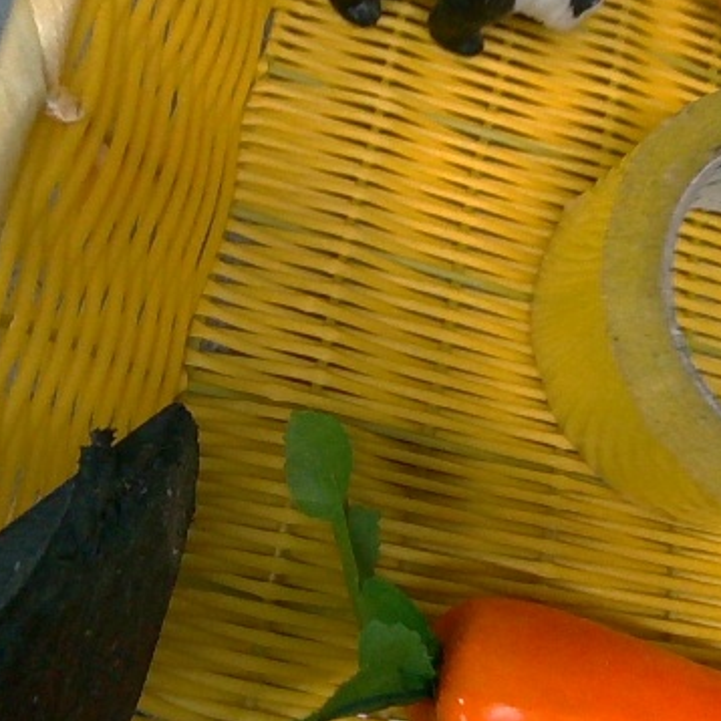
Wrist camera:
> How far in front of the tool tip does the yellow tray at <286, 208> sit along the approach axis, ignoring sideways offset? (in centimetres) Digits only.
11.5
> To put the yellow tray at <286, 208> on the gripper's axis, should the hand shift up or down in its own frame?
down
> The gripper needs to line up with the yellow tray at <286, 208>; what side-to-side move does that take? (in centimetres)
5.3 to the left
